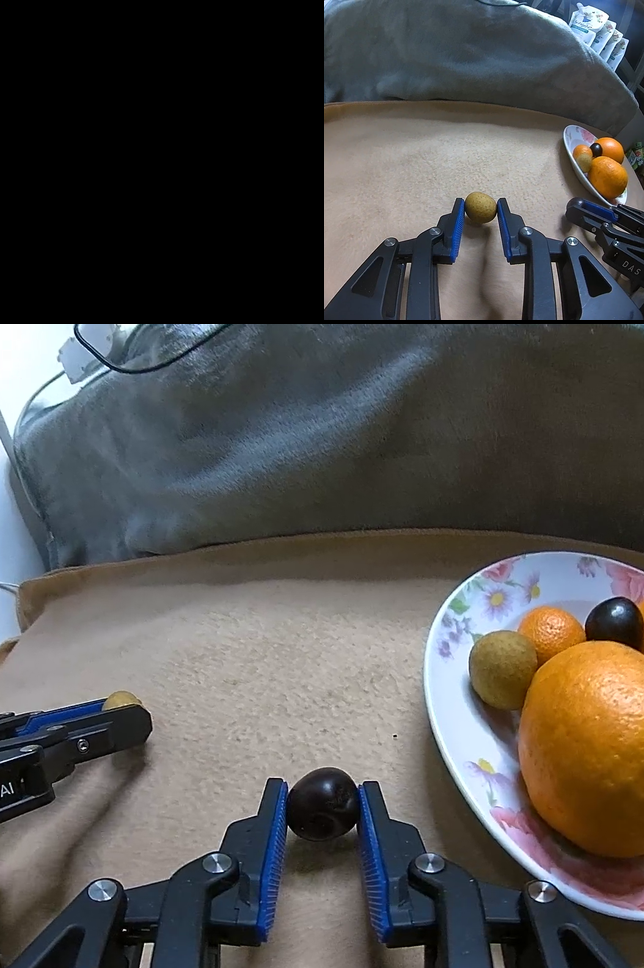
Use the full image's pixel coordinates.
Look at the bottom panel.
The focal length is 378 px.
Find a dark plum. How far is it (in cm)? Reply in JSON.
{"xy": [321, 803], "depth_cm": 11.2}
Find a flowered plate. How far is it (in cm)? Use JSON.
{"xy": [455, 702], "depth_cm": 12.7}
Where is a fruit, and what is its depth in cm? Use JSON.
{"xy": [121, 698], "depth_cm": 16.8}
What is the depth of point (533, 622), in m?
0.133
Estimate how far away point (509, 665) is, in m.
0.118
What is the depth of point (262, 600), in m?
0.229
